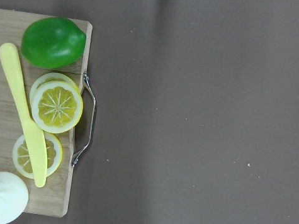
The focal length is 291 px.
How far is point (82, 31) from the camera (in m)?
0.347
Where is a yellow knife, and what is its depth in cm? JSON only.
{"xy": [24, 113], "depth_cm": 33.8}
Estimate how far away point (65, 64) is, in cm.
32.7
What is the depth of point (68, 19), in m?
0.320
